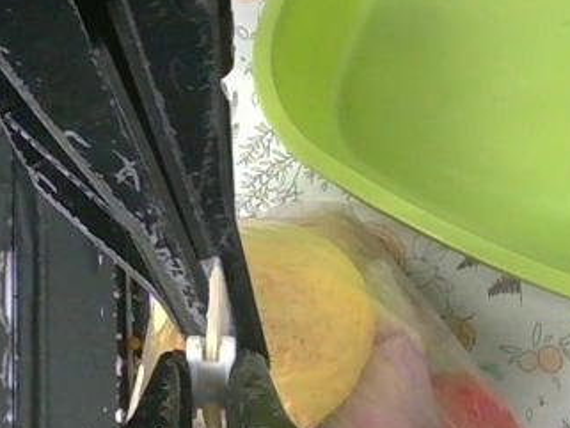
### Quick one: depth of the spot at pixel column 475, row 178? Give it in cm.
39.5 centimeters.

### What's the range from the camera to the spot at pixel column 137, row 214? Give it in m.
0.143 meters.

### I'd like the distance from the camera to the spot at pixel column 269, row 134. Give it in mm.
417 millimeters.

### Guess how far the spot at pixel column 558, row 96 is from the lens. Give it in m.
0.400 meters.

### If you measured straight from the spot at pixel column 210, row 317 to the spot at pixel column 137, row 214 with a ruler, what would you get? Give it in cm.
2.5 centimeters.

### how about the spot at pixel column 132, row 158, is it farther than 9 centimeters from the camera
Yes.

